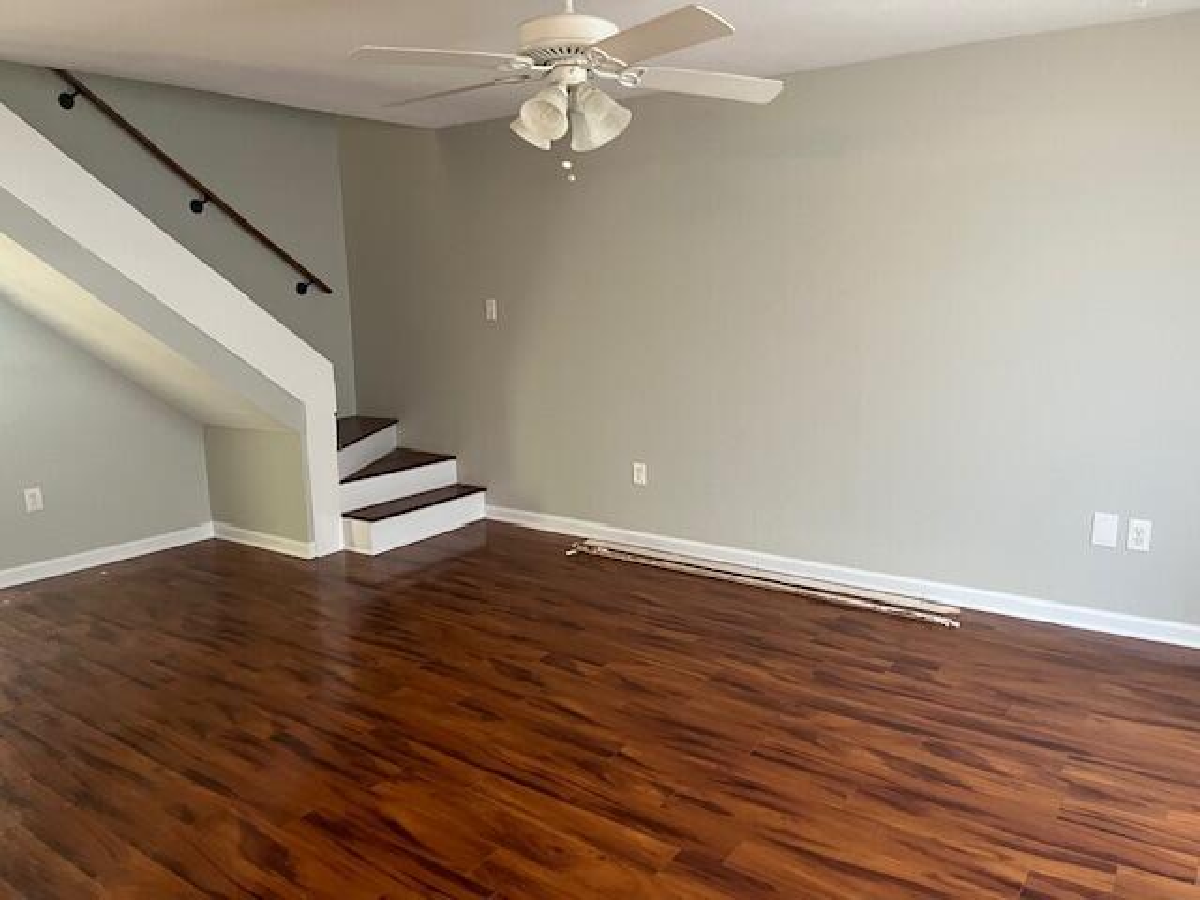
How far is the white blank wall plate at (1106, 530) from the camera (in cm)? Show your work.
Opposite edges: (1105, 512), (1105, 547)
Real size ≈ 13.2 cm
Size in the image = 547 - 512 = 35 px
Focal length ≈ 890 px
Distance from the camera = focal length * real size / size in the image = 890 * 13.2 / 35 = 335.7 cm
